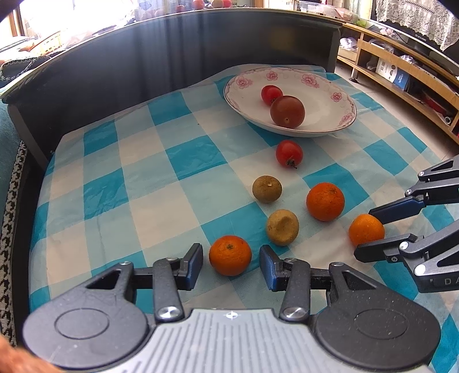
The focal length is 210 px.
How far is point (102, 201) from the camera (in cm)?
20.3
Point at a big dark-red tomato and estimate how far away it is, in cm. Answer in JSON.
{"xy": [287, 112], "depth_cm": 22.7}
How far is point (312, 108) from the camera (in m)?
0.280
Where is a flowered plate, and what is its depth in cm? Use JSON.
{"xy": [344, 100], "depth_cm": 25.8}
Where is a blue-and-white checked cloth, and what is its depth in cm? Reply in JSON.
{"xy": [178, 161], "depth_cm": 23.5}
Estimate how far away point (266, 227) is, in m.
0.171
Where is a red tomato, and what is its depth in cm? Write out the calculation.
Pixel: (289, 153)
Edge pixels: (275, 153), (303, 153)
Apparent size = 303 - 275 = 28 px
Real size ~ 3.0 cm
Depth = focal length * real size / apparent size = 210 * 3.0 / 28 = 22.5 cm
